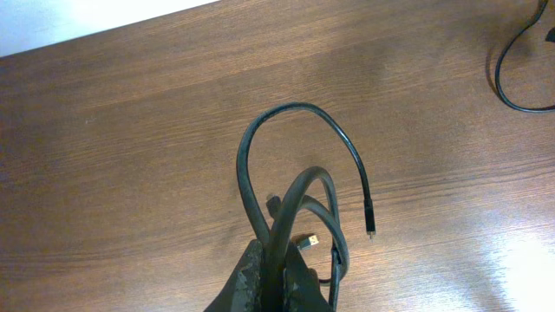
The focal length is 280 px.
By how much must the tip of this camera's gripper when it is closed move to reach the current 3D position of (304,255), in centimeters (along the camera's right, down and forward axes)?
(4.3, 12.1, 34.5)

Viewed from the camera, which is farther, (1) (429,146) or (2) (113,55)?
(2) (113,55)

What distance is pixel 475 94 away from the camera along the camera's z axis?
44.6cm

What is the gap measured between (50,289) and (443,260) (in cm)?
64.0

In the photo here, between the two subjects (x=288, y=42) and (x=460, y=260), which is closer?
(x=460, y=260)

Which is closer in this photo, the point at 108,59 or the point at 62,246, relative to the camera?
the point at 62,246

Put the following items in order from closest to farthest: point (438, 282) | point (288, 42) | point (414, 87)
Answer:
point (438, 282)
point (414, 87)
point (288, 42)

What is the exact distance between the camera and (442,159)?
0.438 meters

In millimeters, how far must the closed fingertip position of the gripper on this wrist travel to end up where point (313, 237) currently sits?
362

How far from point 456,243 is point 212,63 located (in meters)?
0.492

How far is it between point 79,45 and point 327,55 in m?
0.465

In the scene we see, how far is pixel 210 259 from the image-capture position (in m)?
0.453

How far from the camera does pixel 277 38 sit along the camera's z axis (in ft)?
1.613

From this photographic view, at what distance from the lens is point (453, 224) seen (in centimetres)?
42.4

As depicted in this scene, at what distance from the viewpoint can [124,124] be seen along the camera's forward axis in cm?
49.9

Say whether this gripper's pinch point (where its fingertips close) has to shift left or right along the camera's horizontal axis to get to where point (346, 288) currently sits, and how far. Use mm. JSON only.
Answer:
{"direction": "right", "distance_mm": 105}

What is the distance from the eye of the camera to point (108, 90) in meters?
0.511

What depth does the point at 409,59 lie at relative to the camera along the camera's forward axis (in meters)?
0.464

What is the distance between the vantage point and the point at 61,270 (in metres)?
0.475

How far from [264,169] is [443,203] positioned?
0.284 metres

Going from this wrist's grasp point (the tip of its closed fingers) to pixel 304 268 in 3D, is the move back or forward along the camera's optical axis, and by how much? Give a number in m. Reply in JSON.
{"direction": "back", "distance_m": 0.022}

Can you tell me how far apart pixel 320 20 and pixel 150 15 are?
31.1cm

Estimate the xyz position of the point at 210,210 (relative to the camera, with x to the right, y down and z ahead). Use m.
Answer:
(-0.112, 0.088, 0.464)

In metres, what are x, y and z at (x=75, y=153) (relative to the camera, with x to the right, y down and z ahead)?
(-0.365, -0.005, 0.501)

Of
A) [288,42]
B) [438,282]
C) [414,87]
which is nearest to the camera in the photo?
[438,282]

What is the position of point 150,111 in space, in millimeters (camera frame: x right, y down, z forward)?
(-226, -80, 497)

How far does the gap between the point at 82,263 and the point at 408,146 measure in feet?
1.887
